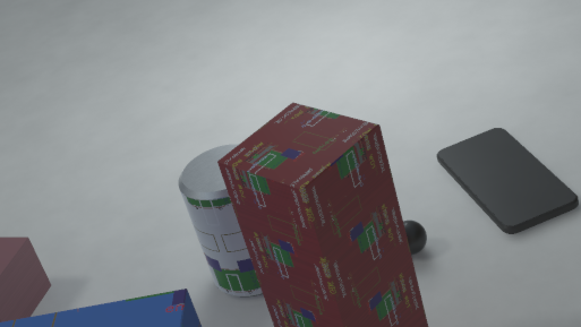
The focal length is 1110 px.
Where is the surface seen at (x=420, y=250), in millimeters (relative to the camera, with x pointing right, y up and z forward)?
(106, -71, 911)

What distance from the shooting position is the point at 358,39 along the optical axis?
4.123 ft

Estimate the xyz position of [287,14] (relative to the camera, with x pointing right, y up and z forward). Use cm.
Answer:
(-0.4, 18.1, 135.7)

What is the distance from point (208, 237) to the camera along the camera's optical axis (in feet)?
2.933

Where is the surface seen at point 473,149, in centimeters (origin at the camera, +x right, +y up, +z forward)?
(16.5, 1.2, 100.7)

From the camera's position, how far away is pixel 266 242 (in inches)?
27.98

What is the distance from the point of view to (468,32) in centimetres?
120.6

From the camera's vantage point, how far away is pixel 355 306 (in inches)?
27.85

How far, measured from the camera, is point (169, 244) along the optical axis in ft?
3.336

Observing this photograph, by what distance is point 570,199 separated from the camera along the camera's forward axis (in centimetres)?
91.5

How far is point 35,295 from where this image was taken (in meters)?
0.987

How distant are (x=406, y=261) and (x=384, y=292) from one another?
26 mm

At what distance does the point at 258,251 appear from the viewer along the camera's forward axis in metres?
0.725
